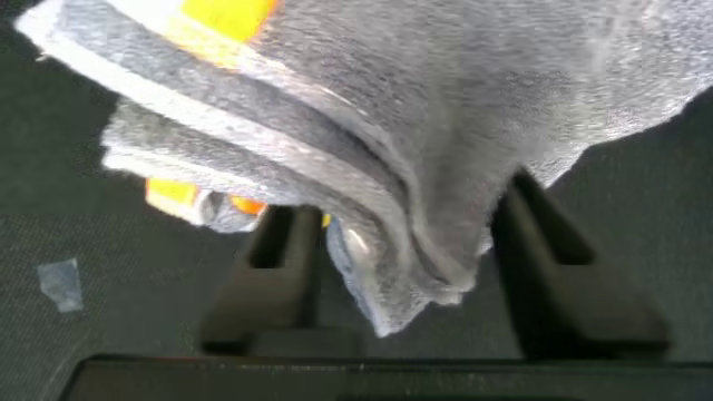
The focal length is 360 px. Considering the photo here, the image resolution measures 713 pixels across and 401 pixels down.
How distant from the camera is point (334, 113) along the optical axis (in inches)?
3.61

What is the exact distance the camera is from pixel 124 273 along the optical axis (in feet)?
0.545

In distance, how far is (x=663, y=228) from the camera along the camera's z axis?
223 millimetres

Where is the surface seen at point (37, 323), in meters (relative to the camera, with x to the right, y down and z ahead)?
(-0.143, 0.057, 0.163)

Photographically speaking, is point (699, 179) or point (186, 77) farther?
point (699, 179)

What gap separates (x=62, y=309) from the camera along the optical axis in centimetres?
16.4

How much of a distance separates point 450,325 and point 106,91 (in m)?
0.208

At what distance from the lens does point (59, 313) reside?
0.539 feet

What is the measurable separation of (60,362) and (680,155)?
353 millimetres

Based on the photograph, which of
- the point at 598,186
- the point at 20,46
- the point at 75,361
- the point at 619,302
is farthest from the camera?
the point at 598,186

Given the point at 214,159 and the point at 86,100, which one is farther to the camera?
the point at 86,100

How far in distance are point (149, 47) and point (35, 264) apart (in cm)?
13.6

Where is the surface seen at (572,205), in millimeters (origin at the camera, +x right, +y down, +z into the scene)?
(129, 4, 207)

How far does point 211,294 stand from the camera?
176 mm

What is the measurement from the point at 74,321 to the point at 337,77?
171mm

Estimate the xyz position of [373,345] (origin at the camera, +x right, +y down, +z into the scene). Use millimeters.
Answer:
(13, 82, 199)

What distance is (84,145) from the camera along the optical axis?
15.2cm

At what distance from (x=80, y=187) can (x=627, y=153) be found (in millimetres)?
283

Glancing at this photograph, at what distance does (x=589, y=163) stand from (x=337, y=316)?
0.545ft

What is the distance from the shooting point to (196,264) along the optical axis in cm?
17.1

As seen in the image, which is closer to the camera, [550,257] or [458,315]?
[550,257]

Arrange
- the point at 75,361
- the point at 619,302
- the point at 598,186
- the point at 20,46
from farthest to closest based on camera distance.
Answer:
1. the point at 598,186
2. the point at 75,361
3. the point at 20,46
4. the point at 619,302

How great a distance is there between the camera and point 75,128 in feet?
0.491
